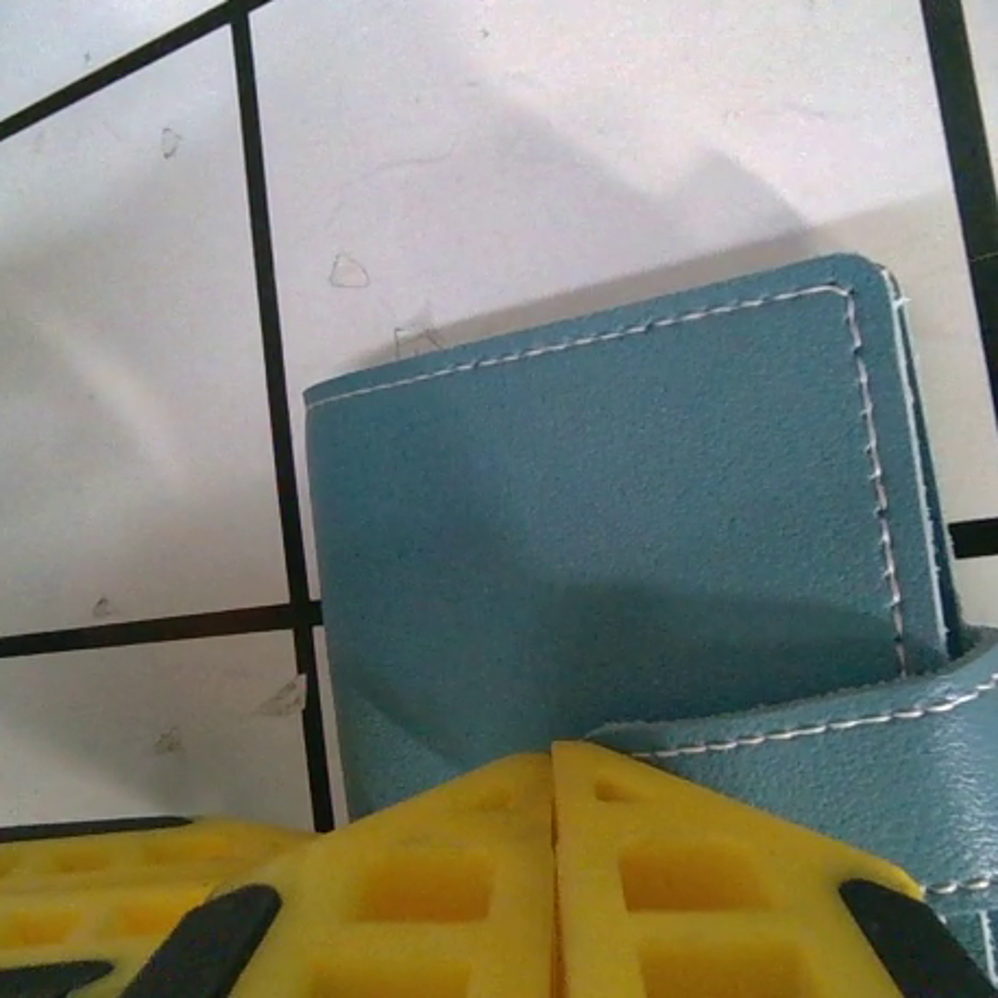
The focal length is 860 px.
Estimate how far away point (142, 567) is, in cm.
14.7
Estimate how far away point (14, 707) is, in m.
0.162
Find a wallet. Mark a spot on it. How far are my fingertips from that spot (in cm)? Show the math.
Where the fingertips would meet: pixel (554, 801), depth ≈ 9.3 cm
Wallet: pixel (646, 530), depth ≈ 9.2 cm
Ahead = object depth − fingertip depth = 9.2 − 9.3 = -0.1 cm
Right of the fingertips ≈ 1.0 cm
Down from the fingertips ≈ -2.9 cm
Total distance = √(ahead² + right² + down²) = √((-0.1)² + 1.0² + (-2.9)²) = 3.1 cm
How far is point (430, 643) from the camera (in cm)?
10.3
